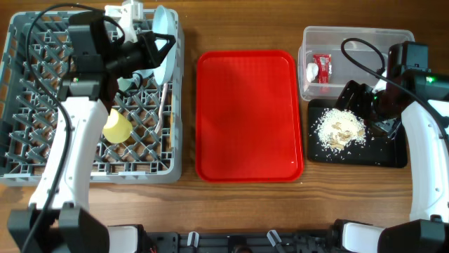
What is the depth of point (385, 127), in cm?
65.8
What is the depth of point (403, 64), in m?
0.559
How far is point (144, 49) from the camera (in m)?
0.616
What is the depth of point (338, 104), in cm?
68.4
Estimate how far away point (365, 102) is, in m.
0.656
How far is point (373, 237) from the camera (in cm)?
55.2
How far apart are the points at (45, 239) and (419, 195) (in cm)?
51.4
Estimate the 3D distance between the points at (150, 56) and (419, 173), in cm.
48.9
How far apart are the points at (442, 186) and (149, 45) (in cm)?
52.0
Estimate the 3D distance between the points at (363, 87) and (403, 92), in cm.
17.0
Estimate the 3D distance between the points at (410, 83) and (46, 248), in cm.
57.6
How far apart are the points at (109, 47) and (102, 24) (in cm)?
4.2
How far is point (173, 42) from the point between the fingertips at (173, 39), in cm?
0.9
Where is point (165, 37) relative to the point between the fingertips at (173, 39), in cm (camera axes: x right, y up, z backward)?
-1.4, -0.2, 2.5
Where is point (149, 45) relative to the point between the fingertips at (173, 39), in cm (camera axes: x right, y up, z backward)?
-3.0, -3.6, 9.6
